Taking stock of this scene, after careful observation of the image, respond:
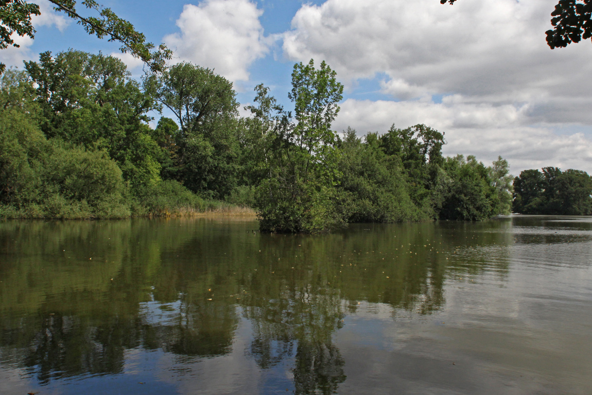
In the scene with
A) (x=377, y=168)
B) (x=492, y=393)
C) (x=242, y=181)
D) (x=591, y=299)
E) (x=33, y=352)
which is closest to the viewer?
(x=492, y=393)

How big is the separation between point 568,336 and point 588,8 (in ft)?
15.9

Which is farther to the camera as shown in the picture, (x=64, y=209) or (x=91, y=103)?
(x=91, y=103)

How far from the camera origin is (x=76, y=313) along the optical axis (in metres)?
7.18

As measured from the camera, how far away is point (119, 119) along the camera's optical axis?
155ft

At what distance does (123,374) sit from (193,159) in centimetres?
5237

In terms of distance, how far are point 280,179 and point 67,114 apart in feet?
116

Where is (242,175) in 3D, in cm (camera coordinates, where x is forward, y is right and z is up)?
(5842, -720, 298)

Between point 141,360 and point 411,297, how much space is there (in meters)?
5.46

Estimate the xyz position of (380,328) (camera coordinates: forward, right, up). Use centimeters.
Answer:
(651, 128, -196)

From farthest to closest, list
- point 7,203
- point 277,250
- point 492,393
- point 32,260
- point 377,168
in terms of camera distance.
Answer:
1. point 377,168
2. point 7,203
3. point 277,250
4. point 32,260
5. point 492,393

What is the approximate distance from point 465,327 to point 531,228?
3631 cm

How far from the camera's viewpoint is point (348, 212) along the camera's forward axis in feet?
109

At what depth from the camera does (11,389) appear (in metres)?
4.35

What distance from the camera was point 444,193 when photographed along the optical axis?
57.1 meters

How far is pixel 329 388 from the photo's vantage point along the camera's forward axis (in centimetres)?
443

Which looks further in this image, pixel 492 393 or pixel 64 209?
pixel 64 209

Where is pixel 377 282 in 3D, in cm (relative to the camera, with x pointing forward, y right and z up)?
(1030, 195, -201)

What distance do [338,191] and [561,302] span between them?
21709mm

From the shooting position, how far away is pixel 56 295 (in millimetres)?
8543

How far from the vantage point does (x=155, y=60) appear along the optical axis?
11053 mm

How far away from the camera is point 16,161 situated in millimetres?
33279

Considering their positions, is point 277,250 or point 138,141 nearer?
point 277,250
